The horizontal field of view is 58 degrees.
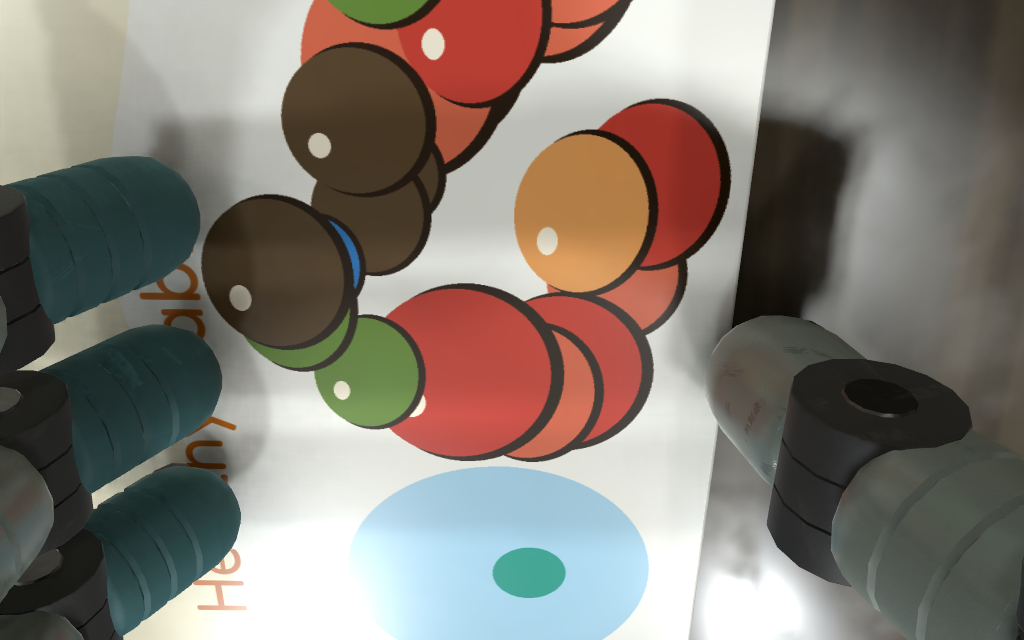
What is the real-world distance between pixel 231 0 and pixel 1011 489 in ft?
0.528

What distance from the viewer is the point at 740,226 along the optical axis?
198 mm

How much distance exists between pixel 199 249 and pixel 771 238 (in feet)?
0.414

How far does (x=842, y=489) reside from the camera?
0.160 m

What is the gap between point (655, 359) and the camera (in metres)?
0.212

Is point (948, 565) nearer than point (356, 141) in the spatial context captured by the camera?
Yes

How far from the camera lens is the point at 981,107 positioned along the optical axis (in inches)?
7.61

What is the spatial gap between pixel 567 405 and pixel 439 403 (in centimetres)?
3.0

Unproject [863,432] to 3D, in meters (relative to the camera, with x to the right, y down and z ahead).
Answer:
(0.060, 0.019, 0.156)

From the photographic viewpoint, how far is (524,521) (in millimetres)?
233

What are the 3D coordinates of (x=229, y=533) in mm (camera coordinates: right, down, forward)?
(-64, 48, 209)

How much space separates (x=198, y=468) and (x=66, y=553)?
3.7 cm

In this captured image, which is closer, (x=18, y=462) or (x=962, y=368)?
(x=18, y=462)

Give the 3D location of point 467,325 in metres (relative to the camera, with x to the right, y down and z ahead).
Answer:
(-0.010, 0.001, 0.209)

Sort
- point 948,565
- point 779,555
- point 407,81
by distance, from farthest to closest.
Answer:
point 779,555, point 407,81, point 948,565

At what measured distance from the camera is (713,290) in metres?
0.205

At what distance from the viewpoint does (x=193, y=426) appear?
0.633 feet

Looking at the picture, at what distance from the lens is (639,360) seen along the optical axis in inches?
8.37

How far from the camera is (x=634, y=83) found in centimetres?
18.4

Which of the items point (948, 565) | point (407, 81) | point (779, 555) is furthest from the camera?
point (779, 555)

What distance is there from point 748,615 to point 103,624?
16.6cm

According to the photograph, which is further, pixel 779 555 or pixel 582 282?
pixel 779 555

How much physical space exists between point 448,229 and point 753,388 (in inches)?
2.82
